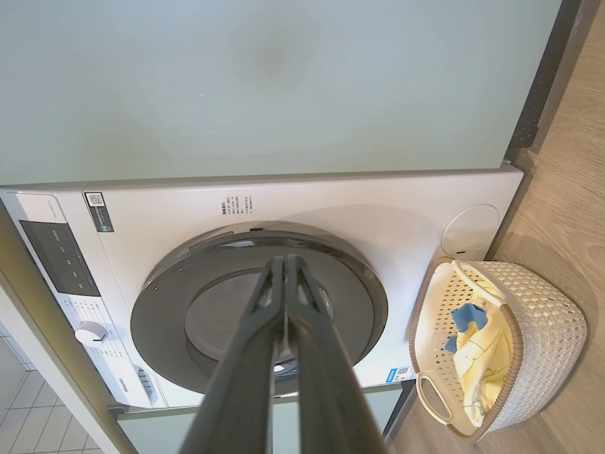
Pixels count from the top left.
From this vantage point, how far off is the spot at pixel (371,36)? ~365 mm
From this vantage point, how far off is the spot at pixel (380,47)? ~374 mm
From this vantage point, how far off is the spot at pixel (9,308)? ~457 mm
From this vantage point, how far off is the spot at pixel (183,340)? ~594 mm
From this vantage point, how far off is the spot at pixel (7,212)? ~430 mm
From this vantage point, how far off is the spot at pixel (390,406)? ~894 mm
